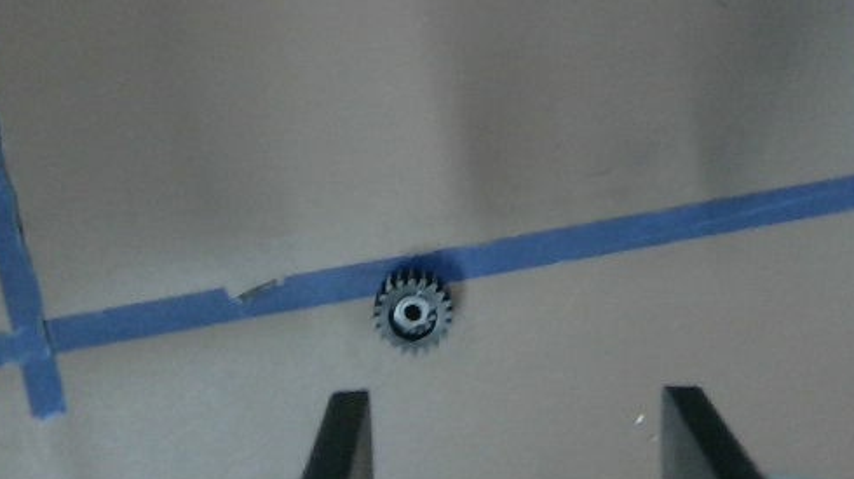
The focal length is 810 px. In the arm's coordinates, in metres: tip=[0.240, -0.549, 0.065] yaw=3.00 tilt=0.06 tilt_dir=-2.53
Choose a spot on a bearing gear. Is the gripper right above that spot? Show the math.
Bearing gear: pixel (413, 300)
Spot straight below the gripper: (486, 325)
Gap right in the picture ≈ -0.021 m
Gap up in the picture ≈ 0.009 m
Picture right, in the arm's axes = (cos(yaw), sin(yaw)) = (cos(3.00), sin(3.00)) = (-0.990, 0.141)
Picture up, in the arm's axes = (-sin(yaw), cos(yaw)) = (-0.141, -0.990)
Move = gap right × picture right + gap up × picture up = -0.021 × (-0.990, 0.141) + 0.009 × (-0.141, -0.990) = (0.020, -0.012) m
New position = tip + move = (0.240, -0.549) + (0.020, -0.012) = (0.260, -0.561) m
Length of the move = √(0.020² + (-0.012)²) = 0.023 m
Lined up (within 0.02 m)? 0.023 ≥ 0.02, so no
